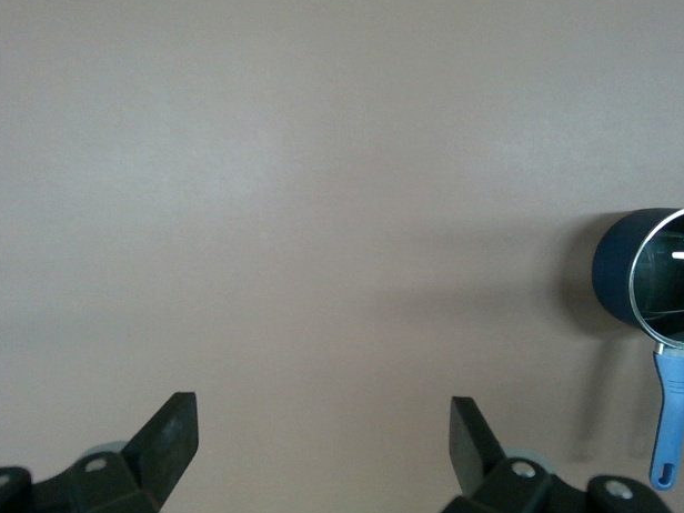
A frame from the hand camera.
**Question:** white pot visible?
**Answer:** No.

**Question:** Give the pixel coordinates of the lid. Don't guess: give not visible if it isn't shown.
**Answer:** not visible

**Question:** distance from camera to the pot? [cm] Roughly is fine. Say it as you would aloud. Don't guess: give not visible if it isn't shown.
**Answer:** Fifty centimetres.

